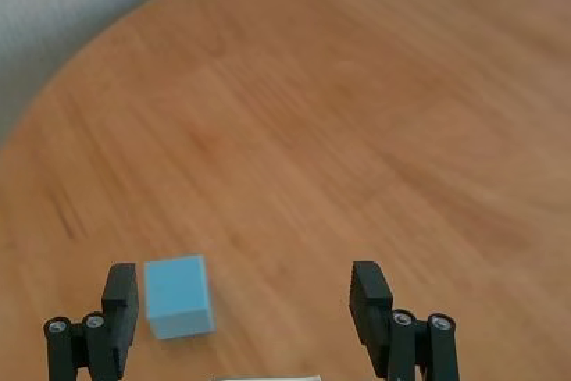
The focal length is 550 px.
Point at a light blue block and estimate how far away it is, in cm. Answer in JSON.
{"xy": [178, 298], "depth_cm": 27.0}
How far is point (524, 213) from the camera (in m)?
0.310
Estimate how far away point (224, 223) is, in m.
0.331
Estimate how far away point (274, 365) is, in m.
0.273
